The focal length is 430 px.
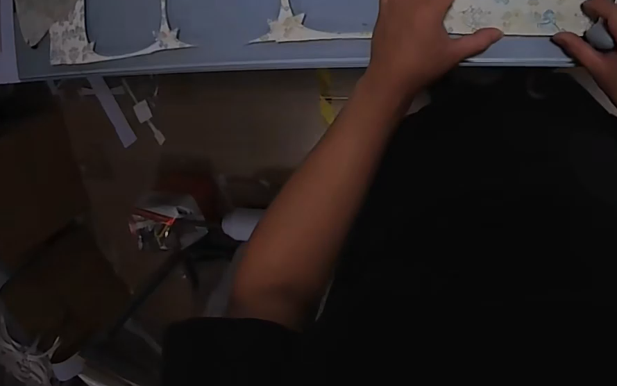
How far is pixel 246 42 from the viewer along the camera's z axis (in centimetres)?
49.8

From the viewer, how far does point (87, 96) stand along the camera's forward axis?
185.0cm

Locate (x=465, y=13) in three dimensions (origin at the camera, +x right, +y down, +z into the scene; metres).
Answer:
(0.160, -0.187, 0.396)

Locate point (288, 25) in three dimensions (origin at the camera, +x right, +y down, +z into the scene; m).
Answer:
(-0.030, -0.189, 0.468)

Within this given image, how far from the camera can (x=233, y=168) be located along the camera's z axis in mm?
1739

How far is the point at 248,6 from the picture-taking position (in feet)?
1.559

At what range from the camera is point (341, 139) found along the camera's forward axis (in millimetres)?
407

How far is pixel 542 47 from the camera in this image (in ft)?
1.283

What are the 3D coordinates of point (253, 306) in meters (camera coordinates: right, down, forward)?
(-0.052, 0.100, 0.366)

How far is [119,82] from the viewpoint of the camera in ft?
5.704

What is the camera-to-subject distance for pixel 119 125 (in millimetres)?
1819

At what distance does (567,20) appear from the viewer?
1.179 ft
